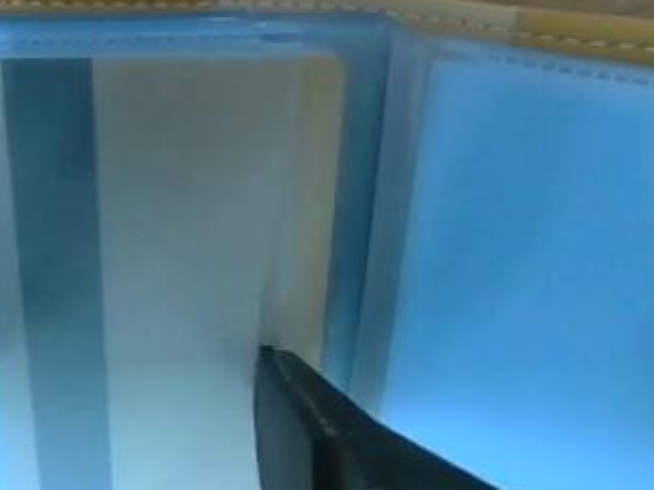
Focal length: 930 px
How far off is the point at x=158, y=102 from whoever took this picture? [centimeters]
around 13 centimeters
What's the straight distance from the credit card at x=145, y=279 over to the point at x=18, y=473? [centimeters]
around 5 centimeters
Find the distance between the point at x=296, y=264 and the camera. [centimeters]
around 14 centimeters
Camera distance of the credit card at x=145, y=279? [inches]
around 6 inches
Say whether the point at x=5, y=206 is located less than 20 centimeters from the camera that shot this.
yep
